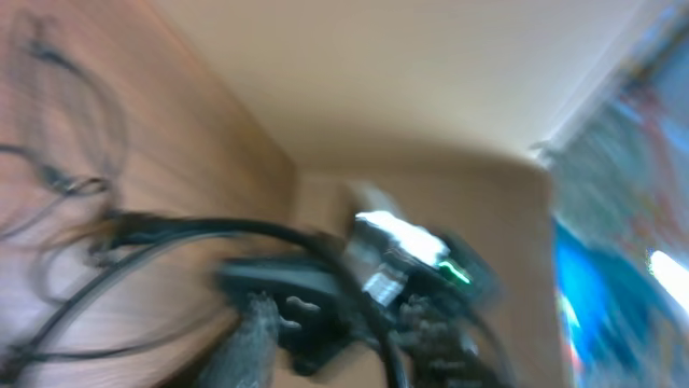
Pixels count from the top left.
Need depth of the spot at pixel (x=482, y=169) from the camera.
Somewhere near 1.054 metres.
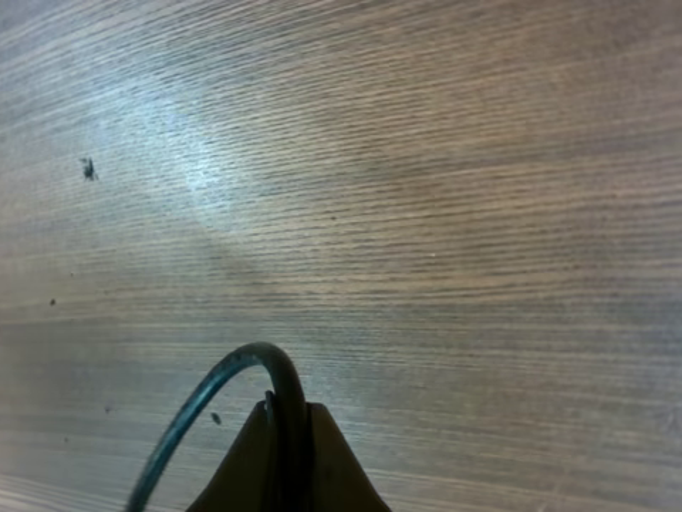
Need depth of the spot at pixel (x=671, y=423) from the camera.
Somewhere near 0.178 metres.
